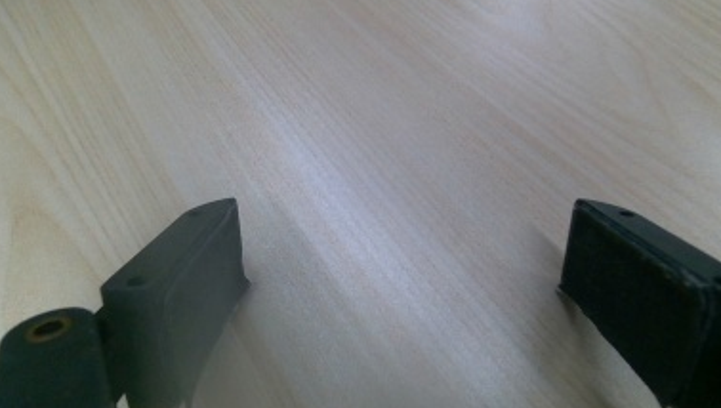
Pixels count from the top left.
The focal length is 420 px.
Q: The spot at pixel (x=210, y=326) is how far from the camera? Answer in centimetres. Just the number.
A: 7.8
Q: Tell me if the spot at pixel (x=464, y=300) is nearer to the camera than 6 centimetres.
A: Nope.
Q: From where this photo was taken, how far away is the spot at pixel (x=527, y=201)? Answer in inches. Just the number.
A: 4.5
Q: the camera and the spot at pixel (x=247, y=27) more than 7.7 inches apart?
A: Nope.
